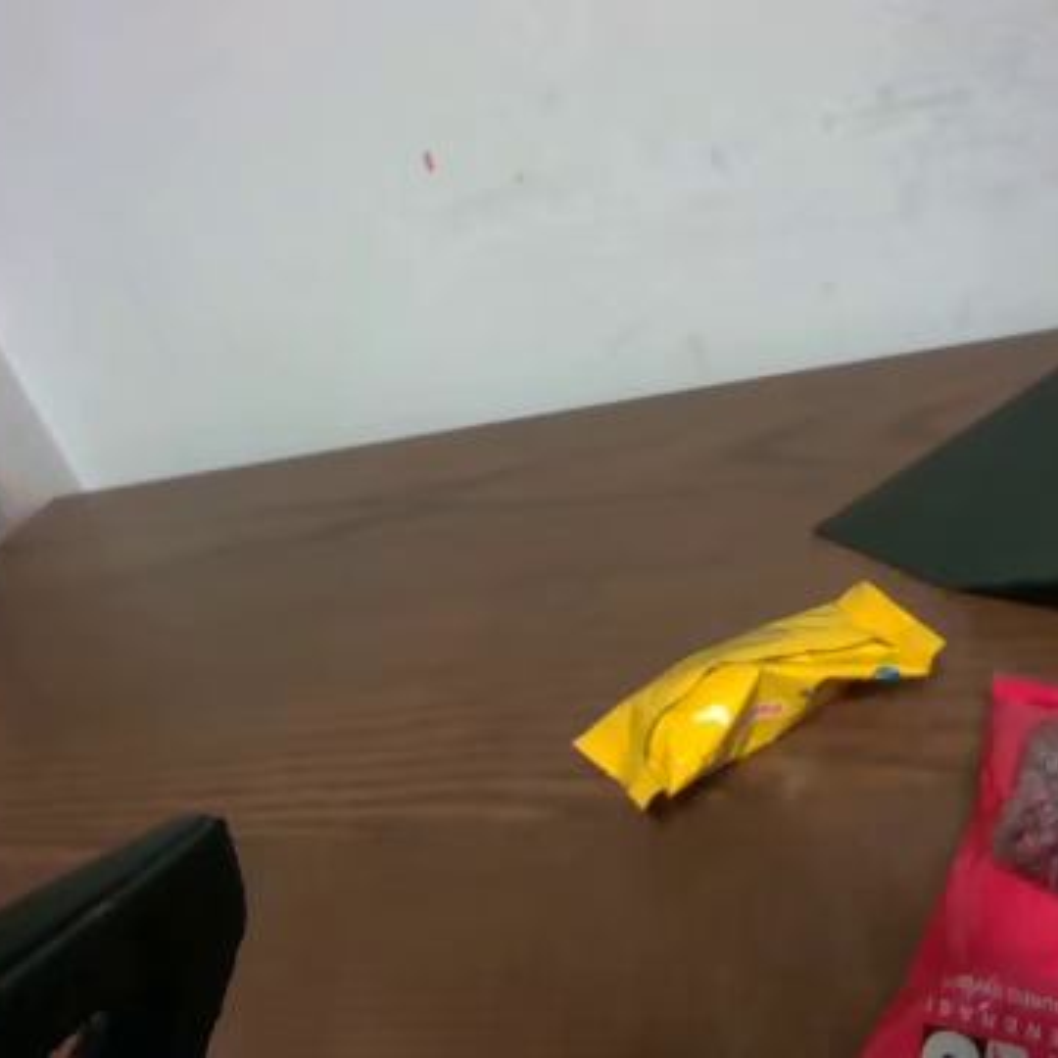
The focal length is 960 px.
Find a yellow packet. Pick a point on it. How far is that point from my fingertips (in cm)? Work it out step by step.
Where the fingertips would meet: pixel (661, 868), depth ≈ 9.5 cm
Yellow packet: pixel (733, 695), depth ≈ 31.6 cm
Ahead = object depth - fingertip depth = 31.6 - 9.5 = 22.1 cm
Right of the fingertips ≈ 2.1 cm
Down from the fingertips ≈ 2.1 cm
Distance = √(ahead² + right² + down²) = √(22.1² + 2.1² + 2.1²) = 22.3 cm
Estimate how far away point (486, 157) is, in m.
0.57
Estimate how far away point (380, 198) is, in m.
0.58
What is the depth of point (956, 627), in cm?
37.0
